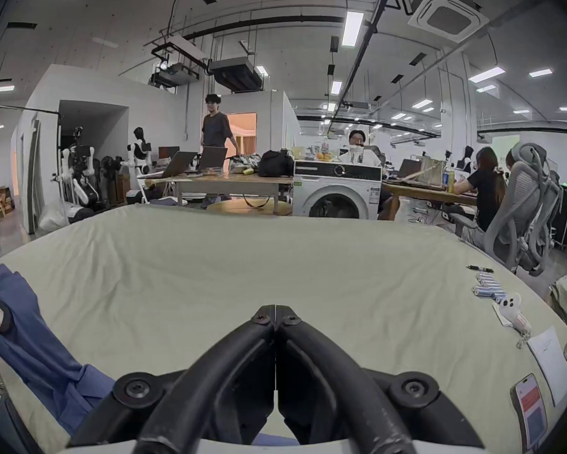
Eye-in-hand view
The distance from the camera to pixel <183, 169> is 1.33 m.
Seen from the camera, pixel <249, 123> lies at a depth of 5.84 m.
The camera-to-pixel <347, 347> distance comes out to 0.27 m.
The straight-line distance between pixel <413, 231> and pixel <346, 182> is 0.53 m.
